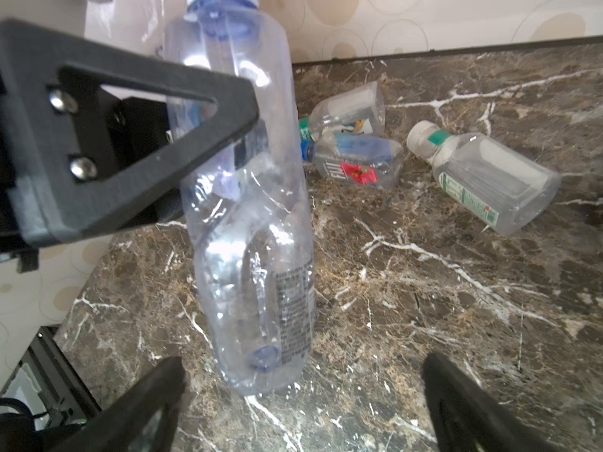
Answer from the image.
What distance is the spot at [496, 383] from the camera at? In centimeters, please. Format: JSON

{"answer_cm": 23.9}

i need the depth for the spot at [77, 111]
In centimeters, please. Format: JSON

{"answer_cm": 8.7}

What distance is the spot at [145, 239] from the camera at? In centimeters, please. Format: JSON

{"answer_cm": 54.2}

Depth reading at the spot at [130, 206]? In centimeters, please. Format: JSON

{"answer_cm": 9.1}

